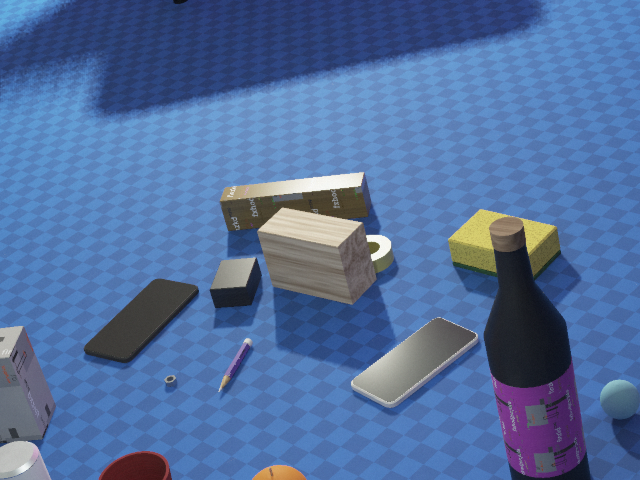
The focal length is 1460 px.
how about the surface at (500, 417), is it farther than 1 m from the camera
Yep
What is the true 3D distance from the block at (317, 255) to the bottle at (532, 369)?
0.48 m
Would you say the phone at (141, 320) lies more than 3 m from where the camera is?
Nope
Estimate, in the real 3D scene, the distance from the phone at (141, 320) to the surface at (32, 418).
0.22 m
